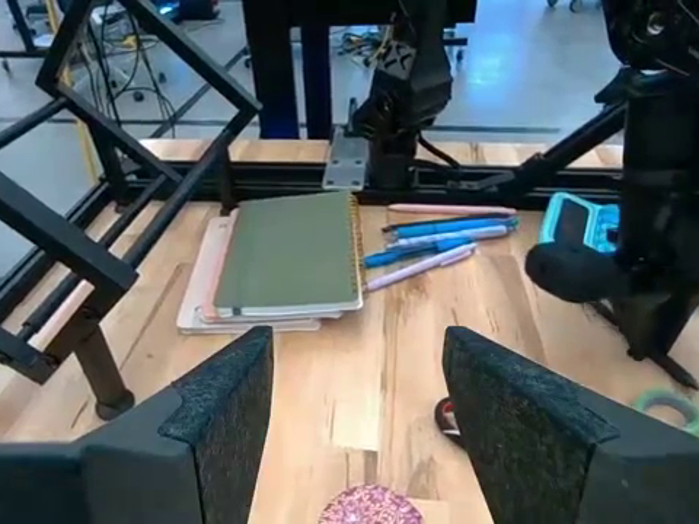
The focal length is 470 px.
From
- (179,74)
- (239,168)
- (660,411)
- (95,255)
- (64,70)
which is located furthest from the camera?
(179,74)

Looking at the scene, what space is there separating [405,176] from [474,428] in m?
0.492

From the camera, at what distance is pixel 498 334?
41.9cm

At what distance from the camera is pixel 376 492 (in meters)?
0.269

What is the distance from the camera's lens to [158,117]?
105.20 inches

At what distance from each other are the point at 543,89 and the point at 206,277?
3051 mm

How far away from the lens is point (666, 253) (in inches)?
13.39

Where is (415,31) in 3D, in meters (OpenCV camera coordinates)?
(0.063, -0.222, 0.458)

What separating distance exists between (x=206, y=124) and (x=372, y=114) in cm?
228.8

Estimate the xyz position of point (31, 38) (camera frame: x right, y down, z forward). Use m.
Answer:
(-2.284, -1.605, 3.223)

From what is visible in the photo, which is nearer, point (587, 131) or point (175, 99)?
point (587, 131)

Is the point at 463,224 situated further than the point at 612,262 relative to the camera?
Yes

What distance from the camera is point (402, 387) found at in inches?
14.71

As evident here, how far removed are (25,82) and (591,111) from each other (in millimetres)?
3623

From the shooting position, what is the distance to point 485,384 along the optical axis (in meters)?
0.086

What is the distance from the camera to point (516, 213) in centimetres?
56.1

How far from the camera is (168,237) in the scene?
0.537 m
